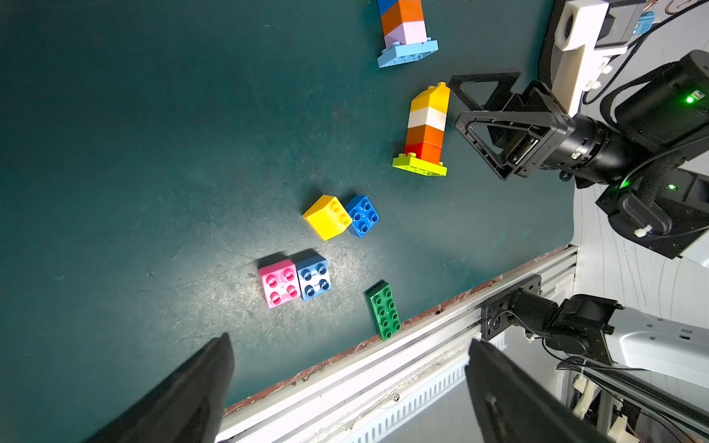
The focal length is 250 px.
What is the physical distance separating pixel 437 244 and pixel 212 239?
0.285m

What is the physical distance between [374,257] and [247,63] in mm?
225

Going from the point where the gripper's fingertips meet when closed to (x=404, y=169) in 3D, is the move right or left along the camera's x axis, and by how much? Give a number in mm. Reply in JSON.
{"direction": "right", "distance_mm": 66}

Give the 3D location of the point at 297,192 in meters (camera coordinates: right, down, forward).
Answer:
(-0.053, -0.022, 0.244)

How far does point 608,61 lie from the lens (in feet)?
0.683

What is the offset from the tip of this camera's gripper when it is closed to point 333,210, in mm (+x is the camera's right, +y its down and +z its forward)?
(-16, -56, 142)

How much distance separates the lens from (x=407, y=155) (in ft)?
0.989

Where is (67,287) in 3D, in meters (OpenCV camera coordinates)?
(-0.195, 0.046, 0.170)

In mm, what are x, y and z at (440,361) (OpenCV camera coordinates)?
(141, 214, 389)

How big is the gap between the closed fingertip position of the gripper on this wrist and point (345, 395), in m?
0.262

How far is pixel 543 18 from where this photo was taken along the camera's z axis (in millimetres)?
427

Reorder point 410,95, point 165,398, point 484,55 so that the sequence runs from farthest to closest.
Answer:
point 484,55 → point 410,95 → point 165,398

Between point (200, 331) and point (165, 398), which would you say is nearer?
point (165, 398)

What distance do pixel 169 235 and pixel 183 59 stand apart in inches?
4.99

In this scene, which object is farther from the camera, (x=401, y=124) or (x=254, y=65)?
(x=401, y=124)

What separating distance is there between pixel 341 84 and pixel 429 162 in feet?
0.412

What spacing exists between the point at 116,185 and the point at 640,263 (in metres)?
0.841

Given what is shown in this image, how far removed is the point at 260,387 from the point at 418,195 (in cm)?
27.0

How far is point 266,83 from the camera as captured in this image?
0.218m

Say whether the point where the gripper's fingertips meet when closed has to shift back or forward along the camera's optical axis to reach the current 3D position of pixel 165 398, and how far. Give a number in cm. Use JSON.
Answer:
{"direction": "back", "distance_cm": 2.9}

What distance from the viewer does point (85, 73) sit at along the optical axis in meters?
0.162

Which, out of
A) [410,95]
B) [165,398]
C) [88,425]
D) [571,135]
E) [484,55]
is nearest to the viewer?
[165,398]

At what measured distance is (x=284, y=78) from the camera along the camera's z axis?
0.739ft

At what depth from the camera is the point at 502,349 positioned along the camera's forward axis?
1.520 feet

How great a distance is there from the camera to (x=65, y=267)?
168 millimetres

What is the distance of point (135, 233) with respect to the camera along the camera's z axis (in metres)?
0.185

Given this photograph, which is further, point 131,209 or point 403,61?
point 403,61
